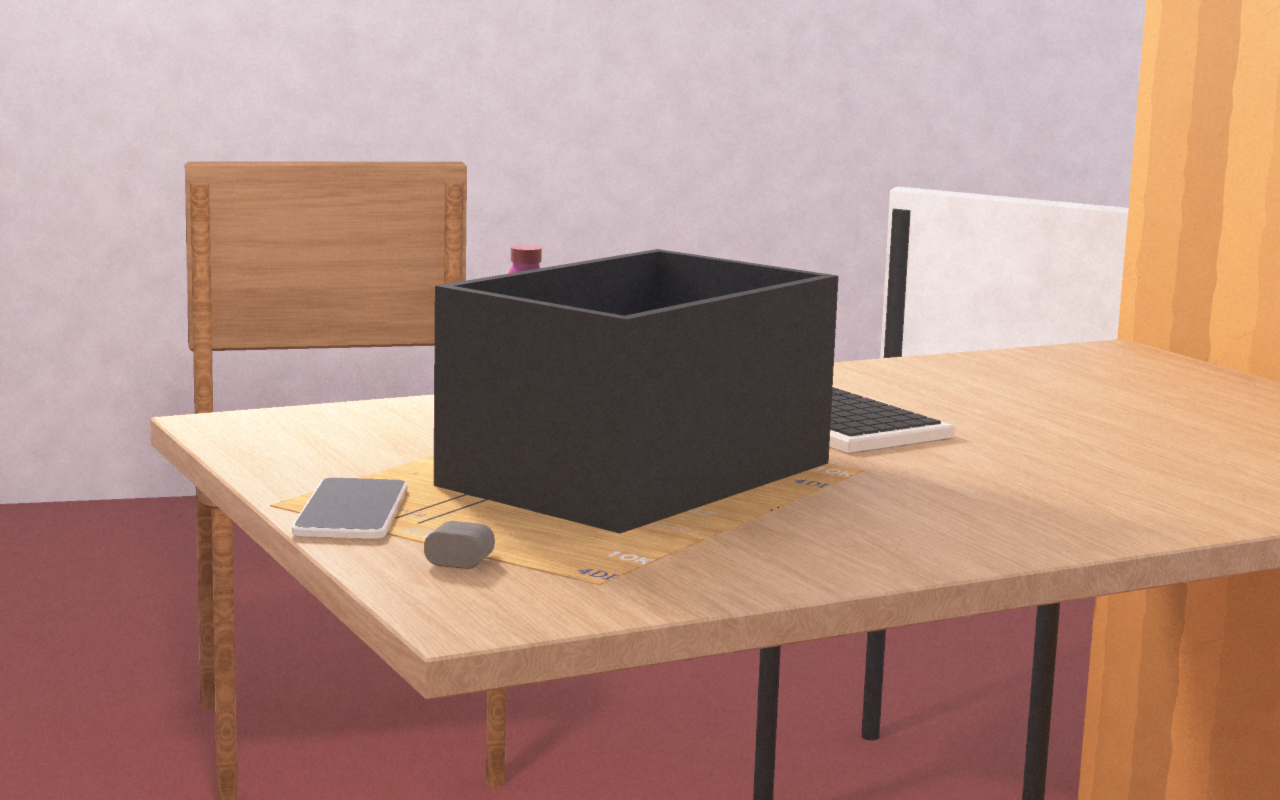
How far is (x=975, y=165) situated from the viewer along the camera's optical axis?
4.615m

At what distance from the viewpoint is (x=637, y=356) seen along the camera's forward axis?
5.075 ft

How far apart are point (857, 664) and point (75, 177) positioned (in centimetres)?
189.0

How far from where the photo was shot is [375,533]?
5.014 feet

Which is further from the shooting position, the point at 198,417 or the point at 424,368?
the point at 424,368

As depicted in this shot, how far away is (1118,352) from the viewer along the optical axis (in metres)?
2.344

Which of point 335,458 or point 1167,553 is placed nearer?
point 1167,553

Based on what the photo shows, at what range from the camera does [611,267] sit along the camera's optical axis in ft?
5.945

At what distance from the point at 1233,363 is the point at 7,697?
1.953 metres

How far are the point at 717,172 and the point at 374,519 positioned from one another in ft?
9.785

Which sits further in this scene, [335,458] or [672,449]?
[335,458]

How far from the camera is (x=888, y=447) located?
6.110ft

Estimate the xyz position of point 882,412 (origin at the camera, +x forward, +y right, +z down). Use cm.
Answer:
(193.1, 23.3, 1.2)

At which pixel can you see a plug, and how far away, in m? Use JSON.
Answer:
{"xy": [459, 544], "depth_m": 1.464}

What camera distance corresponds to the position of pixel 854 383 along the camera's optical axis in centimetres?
213.4

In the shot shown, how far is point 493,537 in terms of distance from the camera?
4.885 ft

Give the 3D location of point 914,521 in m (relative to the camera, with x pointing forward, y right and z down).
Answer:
(1.630, 0.223, 0.098)

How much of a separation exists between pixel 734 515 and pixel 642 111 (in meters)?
2.844
